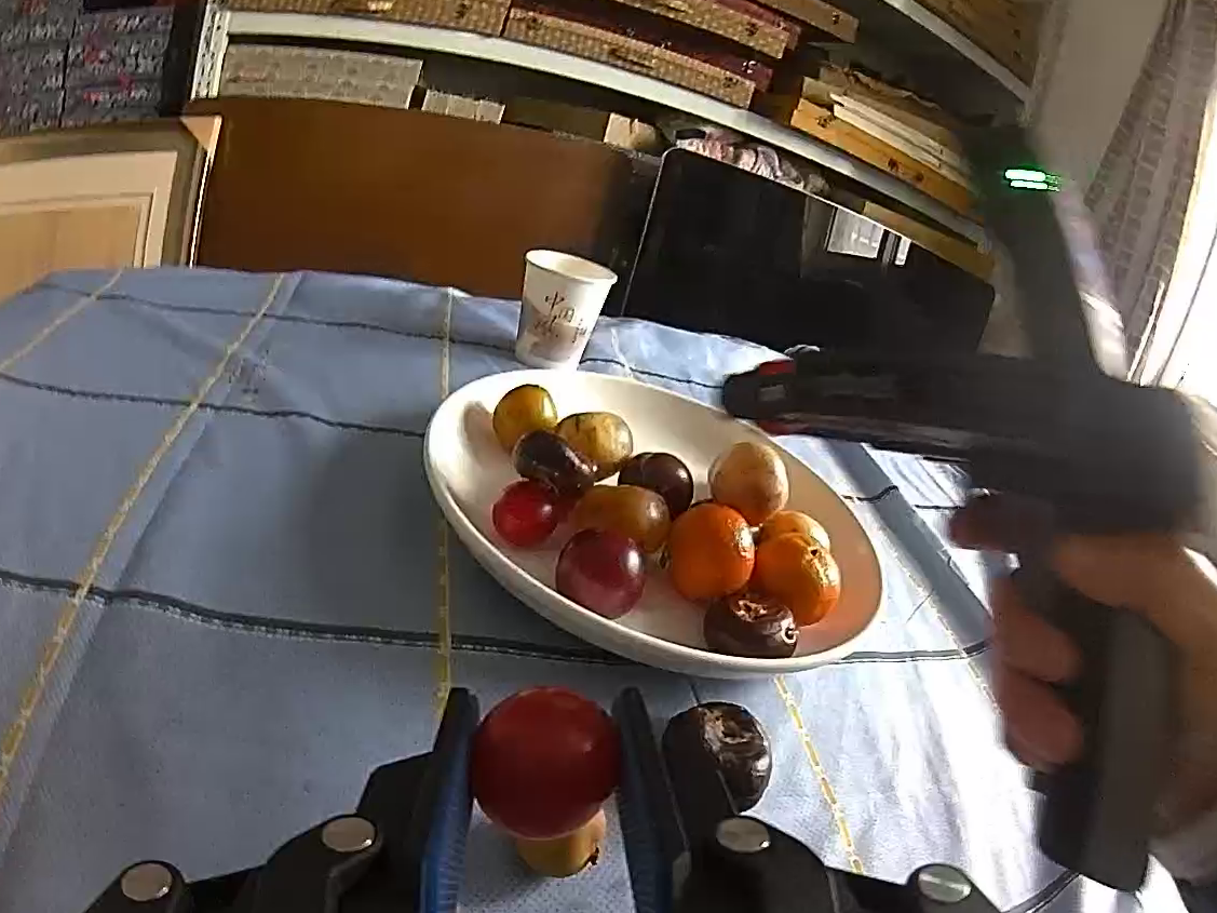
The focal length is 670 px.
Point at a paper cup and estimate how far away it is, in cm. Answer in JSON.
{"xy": [566, 291], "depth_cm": 47.7}
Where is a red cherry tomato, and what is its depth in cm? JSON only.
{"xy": [542, 768], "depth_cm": 10.5}
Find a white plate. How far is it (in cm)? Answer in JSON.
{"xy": [471, 471], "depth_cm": 34.6}
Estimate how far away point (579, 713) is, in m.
0.111
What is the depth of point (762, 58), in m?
1.105
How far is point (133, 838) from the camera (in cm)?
16.5
